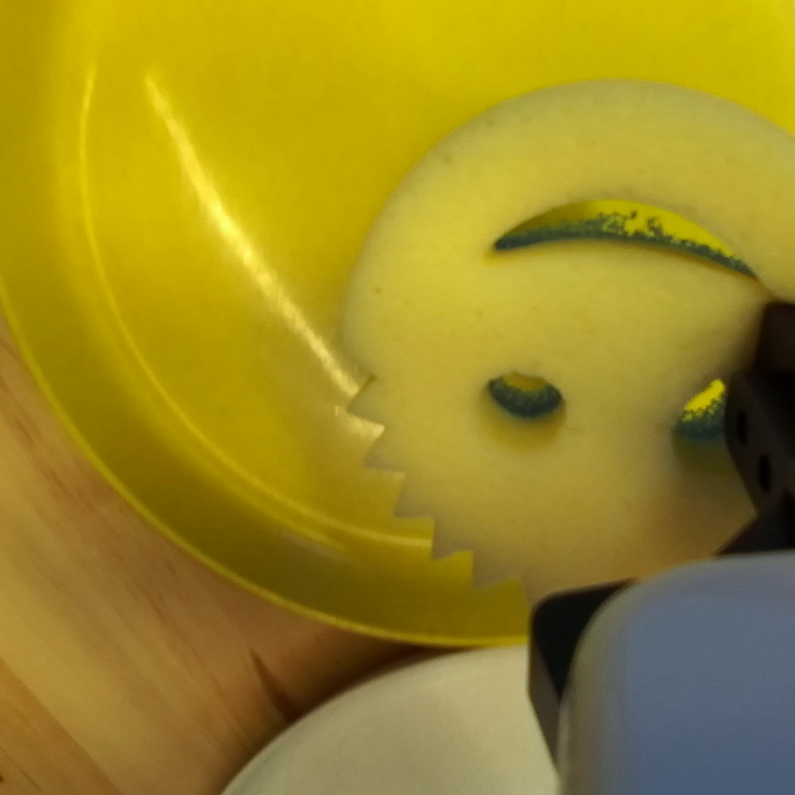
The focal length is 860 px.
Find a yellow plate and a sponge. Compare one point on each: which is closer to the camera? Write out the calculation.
Yellow plate: pixel (243, 63), depth ≈ 22.7 cm
Sponge: pixel (600, 305), depth ≈ 14.8 cm
Depths: 14.8 < 22.7
Answer: sponge
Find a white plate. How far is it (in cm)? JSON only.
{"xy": [422, 740], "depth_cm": 28.2}
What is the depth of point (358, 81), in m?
0.228
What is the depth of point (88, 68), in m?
0.227
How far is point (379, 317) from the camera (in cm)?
15.1
